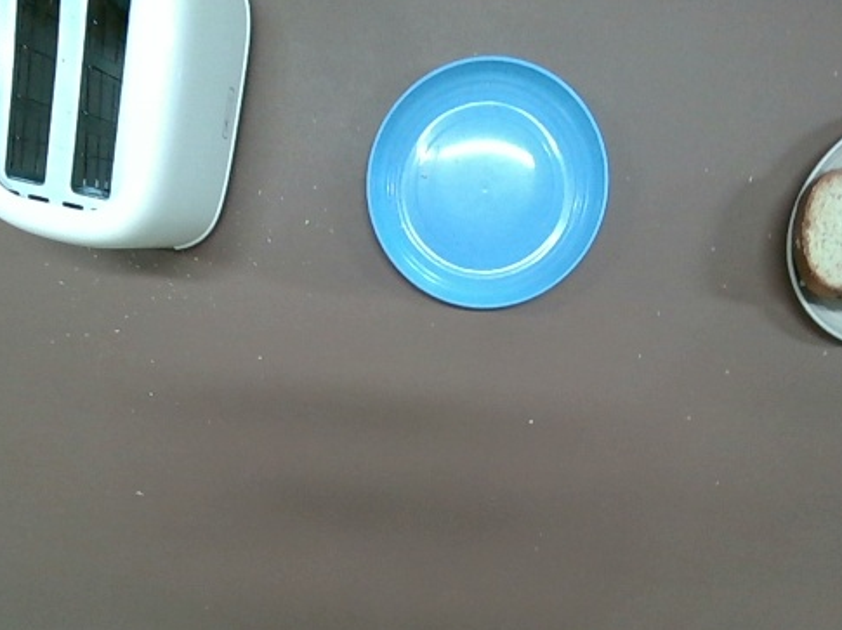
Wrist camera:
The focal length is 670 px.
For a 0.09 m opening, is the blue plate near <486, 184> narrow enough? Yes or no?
no
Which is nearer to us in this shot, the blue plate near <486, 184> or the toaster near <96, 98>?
I'd say the toaster.
